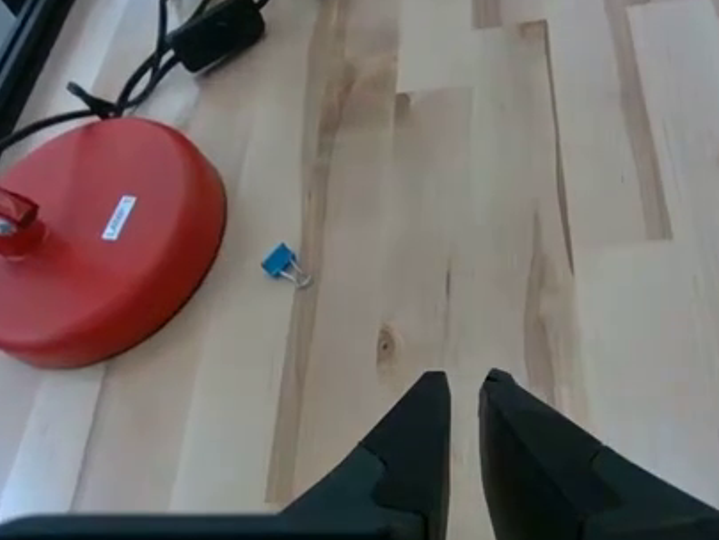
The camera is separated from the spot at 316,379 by 25.7 centimeters.
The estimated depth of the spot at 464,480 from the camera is 21.6 centimeters.
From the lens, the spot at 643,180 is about 25.9 centimeters away.
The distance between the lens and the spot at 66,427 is 28.2 centimeters.
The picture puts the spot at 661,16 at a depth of 30.5 centimeters.
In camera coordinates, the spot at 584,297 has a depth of 23.9 centimeters.
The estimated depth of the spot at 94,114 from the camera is 35.8 centimeters.
